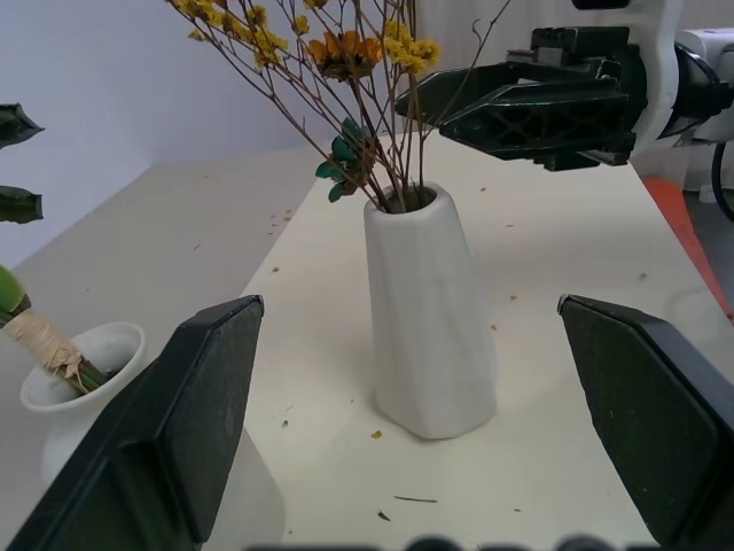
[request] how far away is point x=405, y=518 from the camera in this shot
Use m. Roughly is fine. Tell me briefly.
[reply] 0.24 meters or so.
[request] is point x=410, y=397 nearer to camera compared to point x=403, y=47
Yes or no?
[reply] No
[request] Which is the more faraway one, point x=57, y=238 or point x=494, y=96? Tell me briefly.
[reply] Point x=57, y=238 is further.
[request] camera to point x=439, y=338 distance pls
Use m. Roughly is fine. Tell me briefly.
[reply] Looks like 0.23 meters.
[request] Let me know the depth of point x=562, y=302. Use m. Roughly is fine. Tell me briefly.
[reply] Somewhere near 0.10 meters.
